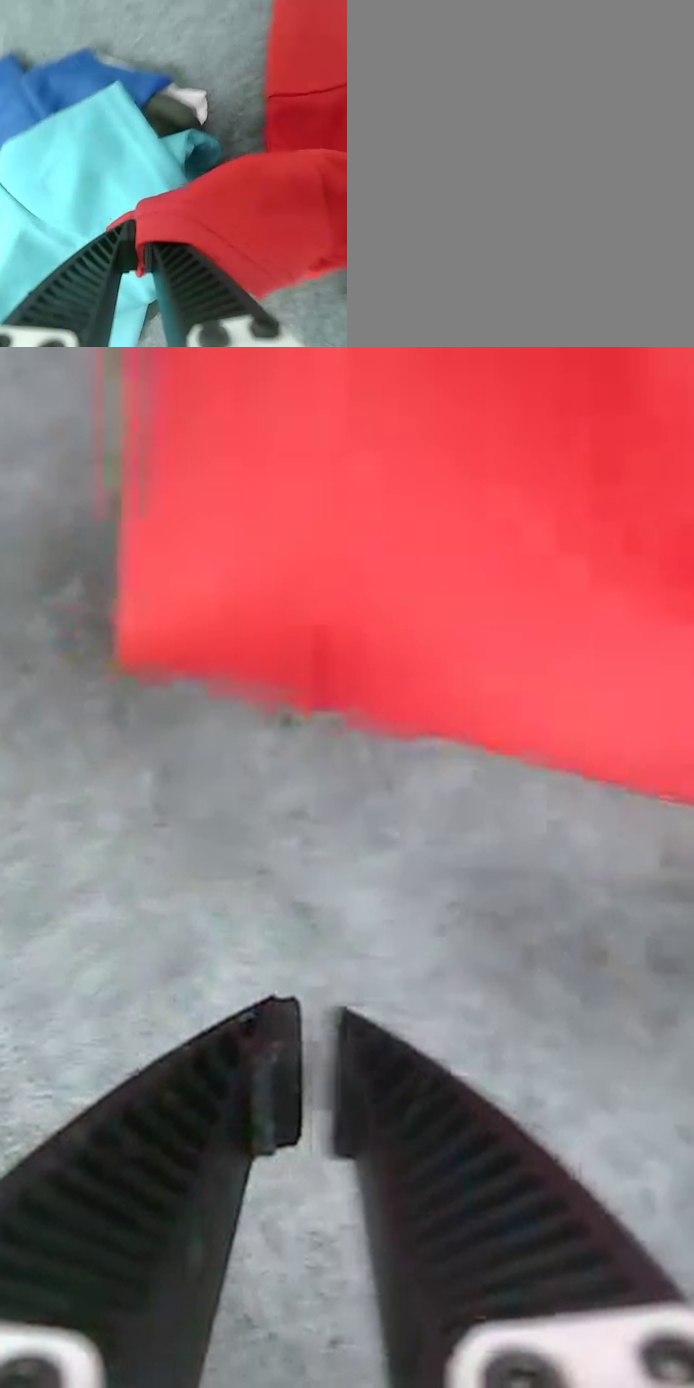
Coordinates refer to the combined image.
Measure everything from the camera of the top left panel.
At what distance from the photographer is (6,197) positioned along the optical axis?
0.182m

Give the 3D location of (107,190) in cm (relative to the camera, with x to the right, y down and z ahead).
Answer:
(-3.7, 1.0, 18.3)

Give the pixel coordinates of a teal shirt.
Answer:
[71, 195]

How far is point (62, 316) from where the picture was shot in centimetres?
8.1

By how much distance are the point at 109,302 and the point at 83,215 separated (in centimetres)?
8.8

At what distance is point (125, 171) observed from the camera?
18.4 centimetres

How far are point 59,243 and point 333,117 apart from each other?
0.589 ft

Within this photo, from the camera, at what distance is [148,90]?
204 millimetres

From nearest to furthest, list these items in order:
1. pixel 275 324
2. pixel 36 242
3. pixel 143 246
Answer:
pixel 275 324 < pixel 143 246 < pixel 36 242

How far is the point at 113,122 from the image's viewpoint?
7.37 inches

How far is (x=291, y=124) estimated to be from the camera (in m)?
0.214

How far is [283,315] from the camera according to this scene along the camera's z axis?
251 millimetres

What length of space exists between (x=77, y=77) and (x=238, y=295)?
0.176m

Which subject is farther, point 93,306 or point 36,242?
point 36,242

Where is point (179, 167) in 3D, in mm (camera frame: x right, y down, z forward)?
(3, -3, 184)

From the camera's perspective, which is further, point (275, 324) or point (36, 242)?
point (36, 242)

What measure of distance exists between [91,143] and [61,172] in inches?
0.94

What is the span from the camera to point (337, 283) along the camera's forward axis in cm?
24.3
